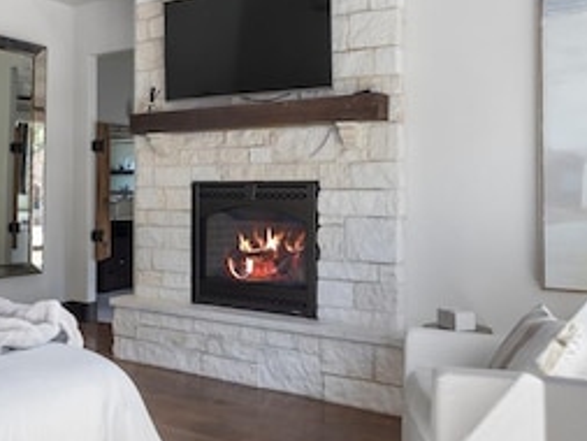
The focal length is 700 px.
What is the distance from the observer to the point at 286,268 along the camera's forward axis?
13.9ft

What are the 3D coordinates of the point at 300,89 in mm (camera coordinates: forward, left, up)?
(4086, -18, 757)

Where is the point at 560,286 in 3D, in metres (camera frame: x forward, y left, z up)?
(3.60, -1.19, -0.29)

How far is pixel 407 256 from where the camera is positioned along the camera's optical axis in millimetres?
3958

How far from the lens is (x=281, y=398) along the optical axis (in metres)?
3.98

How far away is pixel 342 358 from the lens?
3935mm

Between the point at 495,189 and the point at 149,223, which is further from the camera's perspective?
the point at 149,223

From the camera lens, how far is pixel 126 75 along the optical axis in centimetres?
727

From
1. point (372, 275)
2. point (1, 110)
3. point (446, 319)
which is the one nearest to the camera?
point (446, 319)

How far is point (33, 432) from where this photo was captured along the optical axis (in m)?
1.46

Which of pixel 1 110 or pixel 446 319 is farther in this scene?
pixel 1 110

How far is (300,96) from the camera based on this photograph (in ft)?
13.6

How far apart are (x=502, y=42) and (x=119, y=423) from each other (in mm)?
2877

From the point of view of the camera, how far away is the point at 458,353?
2964 mm

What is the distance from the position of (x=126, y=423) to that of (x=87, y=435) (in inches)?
4.4

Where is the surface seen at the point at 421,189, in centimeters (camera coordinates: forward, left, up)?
(395, -64, 18)

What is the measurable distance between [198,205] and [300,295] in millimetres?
872

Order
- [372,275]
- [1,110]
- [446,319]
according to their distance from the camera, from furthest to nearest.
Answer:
[1,110] → [372,275] → [446,319]

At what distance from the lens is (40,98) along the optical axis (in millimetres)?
5317

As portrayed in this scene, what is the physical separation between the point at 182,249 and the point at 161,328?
0.52m

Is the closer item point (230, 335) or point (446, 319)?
point (446, 319)

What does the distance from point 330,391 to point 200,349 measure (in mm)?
853

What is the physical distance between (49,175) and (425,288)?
3.12m
